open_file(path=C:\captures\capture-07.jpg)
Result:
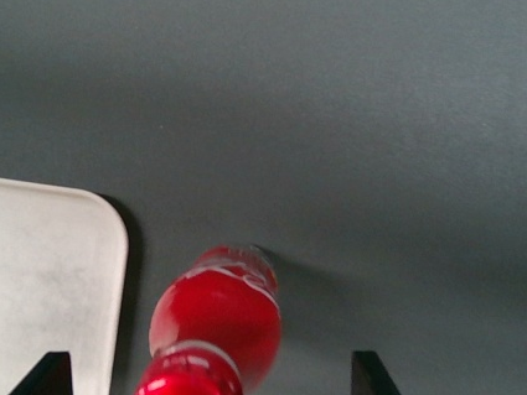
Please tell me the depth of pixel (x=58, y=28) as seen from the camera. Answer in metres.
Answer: 0.292 m
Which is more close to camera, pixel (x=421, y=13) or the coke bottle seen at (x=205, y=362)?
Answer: the coke bottle seen at (x=205, y=362)
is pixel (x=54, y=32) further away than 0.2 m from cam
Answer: yep
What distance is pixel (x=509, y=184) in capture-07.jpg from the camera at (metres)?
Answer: 0.297 m
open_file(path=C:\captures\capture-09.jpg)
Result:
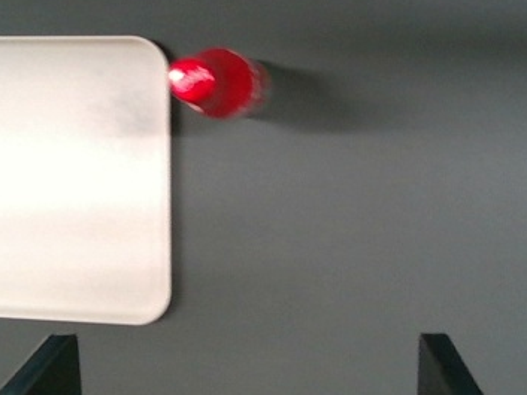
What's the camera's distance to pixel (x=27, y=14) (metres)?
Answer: 0.523 m
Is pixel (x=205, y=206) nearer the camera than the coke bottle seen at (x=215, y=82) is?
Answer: nope
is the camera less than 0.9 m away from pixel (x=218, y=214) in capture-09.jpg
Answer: yep
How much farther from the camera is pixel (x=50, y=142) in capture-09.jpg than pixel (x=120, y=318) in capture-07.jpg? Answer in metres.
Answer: 0.247 m
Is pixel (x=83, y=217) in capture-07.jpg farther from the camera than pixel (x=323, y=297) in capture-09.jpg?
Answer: nope
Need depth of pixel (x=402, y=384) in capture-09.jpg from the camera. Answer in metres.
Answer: 0.541 m
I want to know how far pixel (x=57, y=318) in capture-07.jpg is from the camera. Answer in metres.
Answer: 0.293 m
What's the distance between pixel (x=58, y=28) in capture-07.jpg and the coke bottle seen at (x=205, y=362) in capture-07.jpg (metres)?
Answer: 0.254 m
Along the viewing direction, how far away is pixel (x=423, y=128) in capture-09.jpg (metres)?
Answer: 0.499 m
